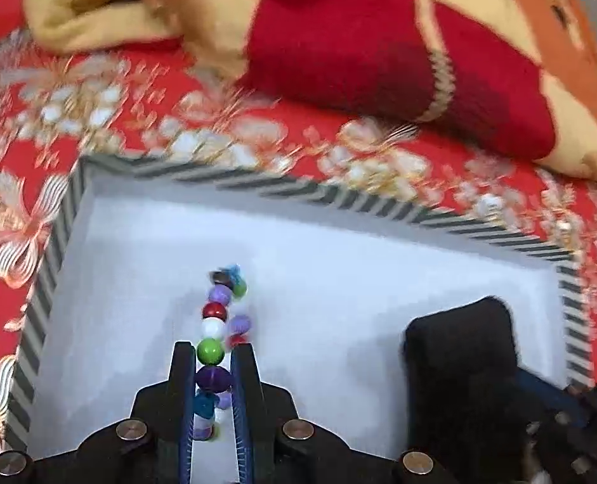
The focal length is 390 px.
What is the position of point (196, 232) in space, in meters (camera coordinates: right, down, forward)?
(-0.051, -0.005, 0.195)

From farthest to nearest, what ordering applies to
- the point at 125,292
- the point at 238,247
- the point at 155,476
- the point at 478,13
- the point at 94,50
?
1. the point at 478,13
2. the point at 94,50
3. the point at 238,247
4. the point at 125,292
5. the point at 155,476

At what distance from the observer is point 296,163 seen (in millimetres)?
235

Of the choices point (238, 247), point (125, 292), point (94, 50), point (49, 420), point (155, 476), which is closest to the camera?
point (155, 476)

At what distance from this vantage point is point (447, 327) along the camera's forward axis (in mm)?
162

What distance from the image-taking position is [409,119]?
0.270 m

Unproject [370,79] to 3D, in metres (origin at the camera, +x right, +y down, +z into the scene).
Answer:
(0.051, -0.105, 0.239)

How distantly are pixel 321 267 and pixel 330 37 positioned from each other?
15.0cm

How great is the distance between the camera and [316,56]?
0.230 metres

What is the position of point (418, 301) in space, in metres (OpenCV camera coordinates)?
(0.071, 0.034, 0.221)

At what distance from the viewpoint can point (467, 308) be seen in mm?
168

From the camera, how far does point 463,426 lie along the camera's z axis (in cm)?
14.4

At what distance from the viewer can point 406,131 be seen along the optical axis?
0.918ft

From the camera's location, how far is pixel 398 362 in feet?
0.663

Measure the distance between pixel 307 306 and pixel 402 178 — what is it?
4.64 inches

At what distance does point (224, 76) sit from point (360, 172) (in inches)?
4.36

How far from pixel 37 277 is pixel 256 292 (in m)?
0.103

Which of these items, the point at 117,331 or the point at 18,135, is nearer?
the point at 117,331

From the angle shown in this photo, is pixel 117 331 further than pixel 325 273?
No

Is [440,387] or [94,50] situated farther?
[94,50]

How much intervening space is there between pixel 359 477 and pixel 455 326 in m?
0.116

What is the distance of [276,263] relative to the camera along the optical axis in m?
0.202

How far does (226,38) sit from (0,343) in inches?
8.58
